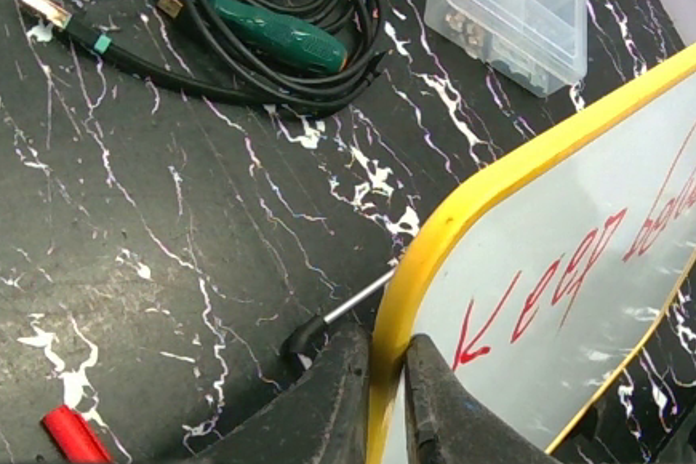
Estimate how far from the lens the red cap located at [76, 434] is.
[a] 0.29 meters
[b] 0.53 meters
a
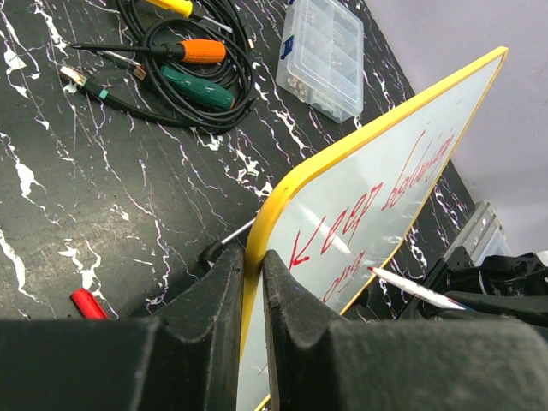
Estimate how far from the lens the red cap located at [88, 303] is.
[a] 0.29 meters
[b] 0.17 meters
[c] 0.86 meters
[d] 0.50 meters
a
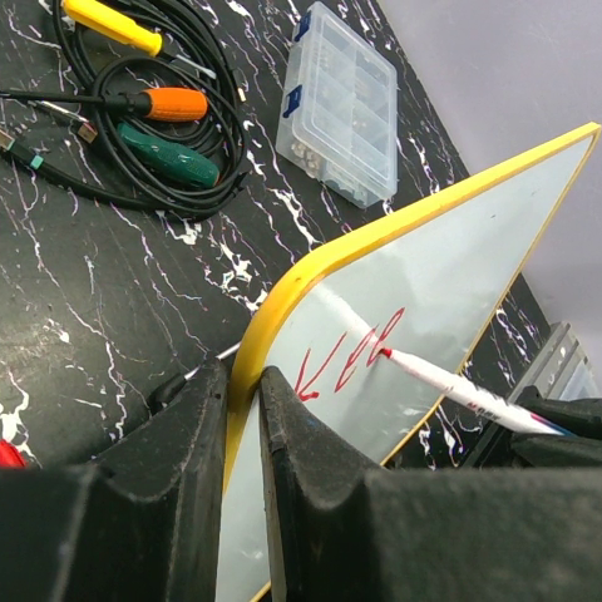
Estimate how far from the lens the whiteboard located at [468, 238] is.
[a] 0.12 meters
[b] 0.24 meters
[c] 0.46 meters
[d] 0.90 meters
b
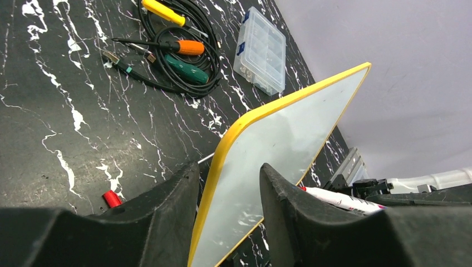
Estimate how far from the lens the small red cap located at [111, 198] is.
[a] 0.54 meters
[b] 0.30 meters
b
